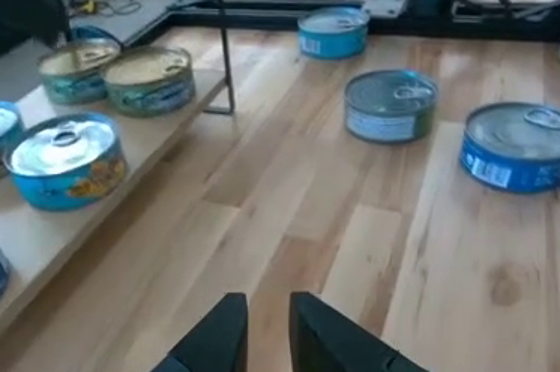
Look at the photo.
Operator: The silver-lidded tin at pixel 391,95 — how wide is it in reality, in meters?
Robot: 0.077 meters
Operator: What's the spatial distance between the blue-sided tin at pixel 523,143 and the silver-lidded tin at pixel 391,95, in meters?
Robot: 0.124 meters
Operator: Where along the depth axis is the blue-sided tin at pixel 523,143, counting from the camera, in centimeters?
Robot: 37.0 centimeters
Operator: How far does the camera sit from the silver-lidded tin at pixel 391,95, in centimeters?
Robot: 44.8 centimeters
